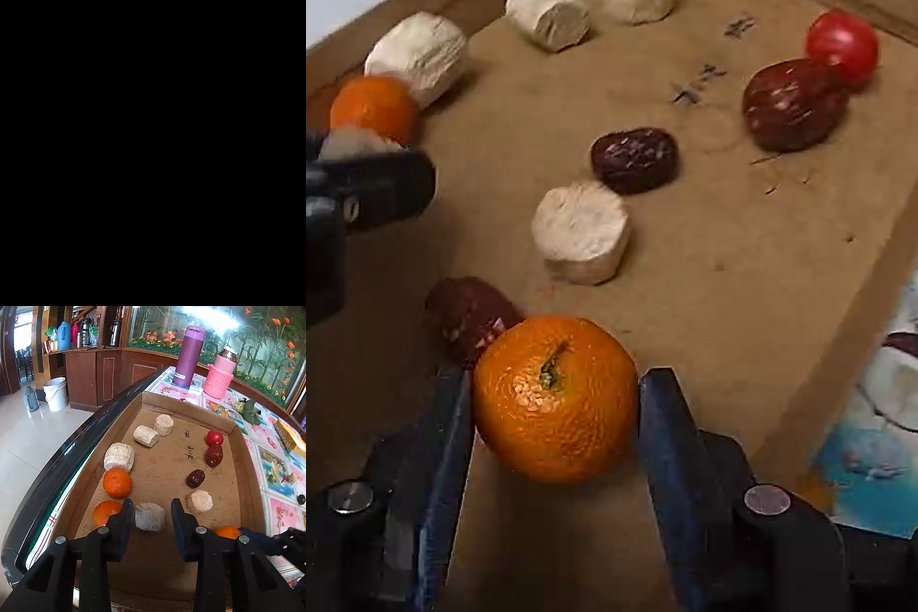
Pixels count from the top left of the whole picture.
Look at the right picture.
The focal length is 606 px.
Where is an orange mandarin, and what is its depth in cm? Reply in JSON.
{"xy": [557, 398], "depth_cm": 11.1}
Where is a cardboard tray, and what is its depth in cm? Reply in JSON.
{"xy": [885, 157], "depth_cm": 18.9}
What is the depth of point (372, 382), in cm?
16.2
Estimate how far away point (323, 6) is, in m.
1.888
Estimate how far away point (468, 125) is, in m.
0.222
